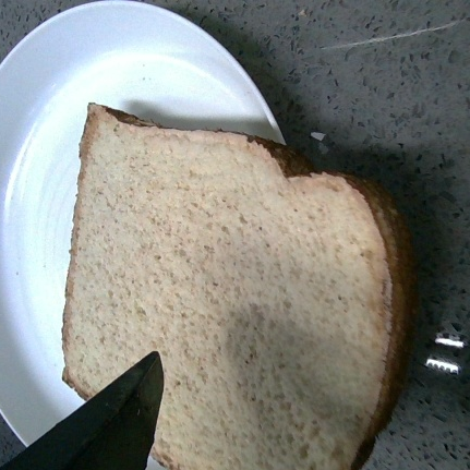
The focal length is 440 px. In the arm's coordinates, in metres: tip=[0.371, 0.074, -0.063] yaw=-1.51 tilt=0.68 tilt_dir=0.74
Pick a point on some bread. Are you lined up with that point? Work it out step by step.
Bread: pixel (226, 258)
Spot straight below the gripper: (332, 363)
Error right in the image ≈ -0.035 m
Error up in the image ≈ 0.024 m
Image right, in the arm's axes = (cos(yaw), sin(yaw)) = (cos(-1.51), sin(-1.51)) = (0.061, -0.998)
Image up, in the arm's axes = (-sin(yaw), cos(yaw)) = (0.998, 0.061)
Move = error right × image right + error up × image up = -0.035 × (0.061, -0.998) + 0.024 × (0.998, 0.061) = (0.022, 0.036) m
Goal = tip + move = (0.371, 0.074) + (0.022, 0.036) = (0.393, 0.110) m
Length of the move = √(0.022² + 0.036²) = 0.042 m
Lined up (within 0.02 m)? 0.042 ≥ 0.02, so no
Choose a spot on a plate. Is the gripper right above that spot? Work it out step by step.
Plate: pixel (132, 57)
Spot straight below the gripper: (332, 363)
Error right in the image ≈ -0.092 m
Error up in the image ≈ 0.100 m
Image right, in the arm's axes = (cos(yaw), sin(yaw)) = (cos(-1.51), sin(-1.51)) = (0.061, -0.998)
Image up, in the arm's axes = (-sin(yaw), cos(yaw)) = (0.998, 0.061)
Move = error right × image right + error up × image up = -0.092 × (0.061, -0.998) + 0.100 × (0.998, 0.061) = (0.094, 0.098) m
Goal = tip + move = (0.371, 0.074) + (0.094, 0.098) = (0.465, 0.172) m
Length of the move = √(0.094² + 0.098²) = 0.136 m
Lined up (within 0.02 m)? 0.136 ≥ 0.02, so no
